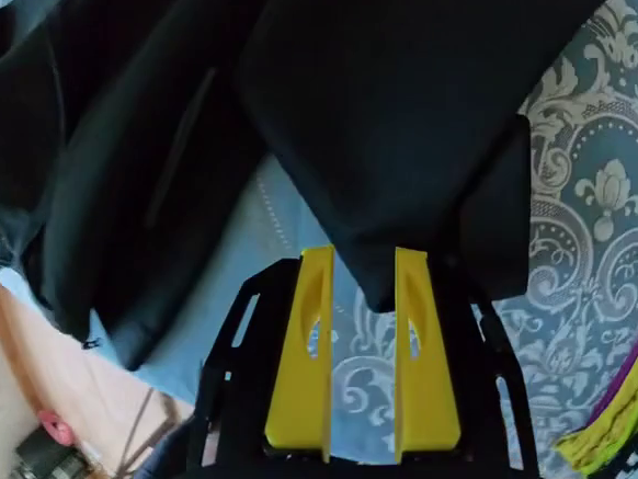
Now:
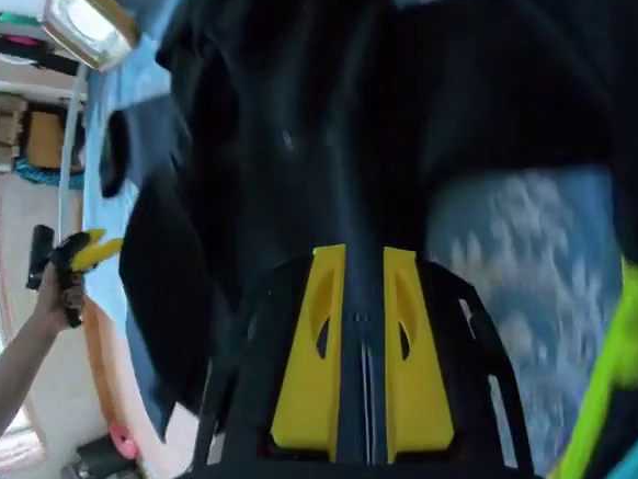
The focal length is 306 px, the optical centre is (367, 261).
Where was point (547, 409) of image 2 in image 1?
[634, 276]
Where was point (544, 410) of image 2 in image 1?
[631, 278]
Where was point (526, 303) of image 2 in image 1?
[620, 138]
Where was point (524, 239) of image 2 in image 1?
[613, 62]
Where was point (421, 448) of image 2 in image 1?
on the gripper
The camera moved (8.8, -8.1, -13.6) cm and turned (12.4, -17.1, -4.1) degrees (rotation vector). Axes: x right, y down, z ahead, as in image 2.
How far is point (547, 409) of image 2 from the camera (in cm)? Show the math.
Match in image 1: (634, 276)
Lens distortion: too large to triangulate
Depth by eye: about 25.0 cm
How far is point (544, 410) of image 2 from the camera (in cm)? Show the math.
Match in image 1: (631, 278)
Lens distortion: too large to triangulate
Depth by eye: about 25.1 cm
